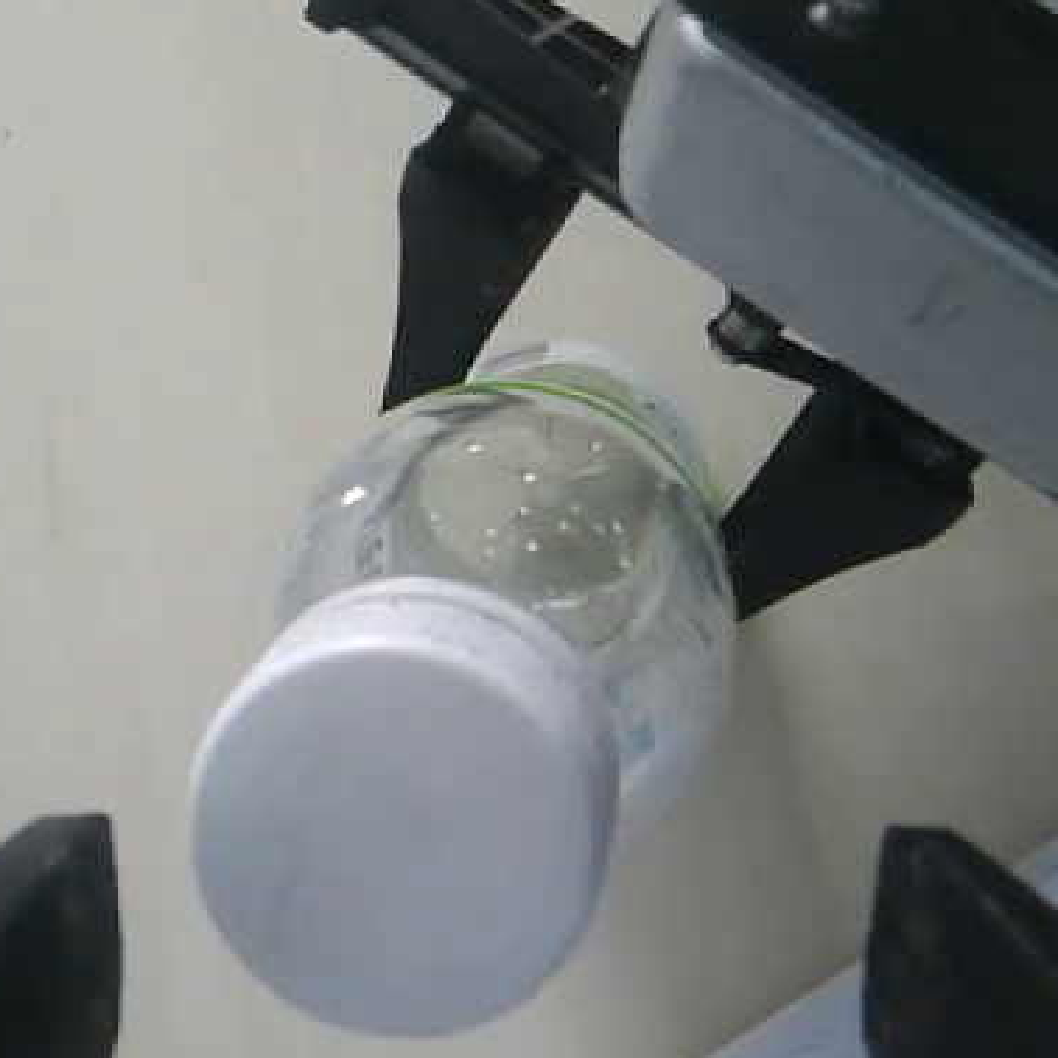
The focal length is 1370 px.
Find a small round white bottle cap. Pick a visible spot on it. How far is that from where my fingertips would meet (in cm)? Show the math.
Where the fingertips would meet: pixel (511, 923), depth ≈ 12.0 cm
Small round white bottle cap: pixel (407, 773), depth ≈ 11.7 cm
Ahead = object depth − fingertip depth = 11.7 − 12.0 = -0.3 cm
Right of the fingertips ≈ -0.9 cm
Down from the fingertips ≈ -1.3 cm
Total distance = √(ahead² + right² + down²) = √((-0.3)² + (-0.9)² + (-1.3)²) = 1.6 cm
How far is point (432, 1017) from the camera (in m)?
0.120
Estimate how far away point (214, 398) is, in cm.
40.6
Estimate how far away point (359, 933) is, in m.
0.120
